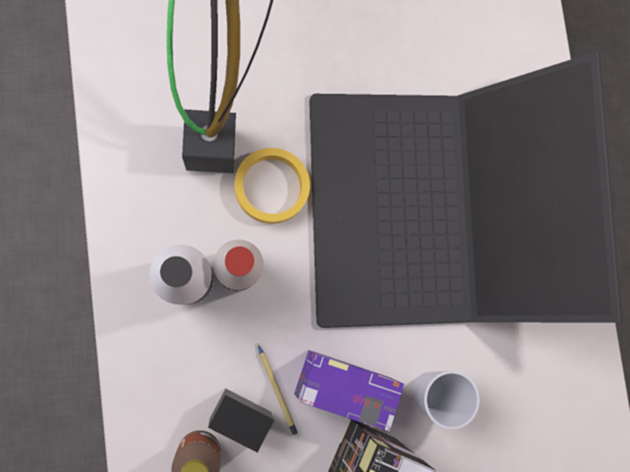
Can you tell how far the box at column 241, row 420 is from the camera (inches)? Digits only.
=> 28.4
60 inches — is the cup at column 446, row 398 closer than that to the camera?
=> yes
distance the cup at column 446, row 398 and the box at column 241, row 420
Answer in inches. Digits only.
=> 10.7
What is the depth value of the bottle at column 181, row 275 (inches)? Digits only.
=> 23.4
Tell me the distance from the viewpoint to point column 194, row 328. Answer in inches. Digits only.
=> 30.8
depth of point column 435, row 291
Answer in inches. Digits only.
=> 32.2
From where this photo was taken, how far away is point column 178, row 43 (inches)? Digits only.
=> 32.3
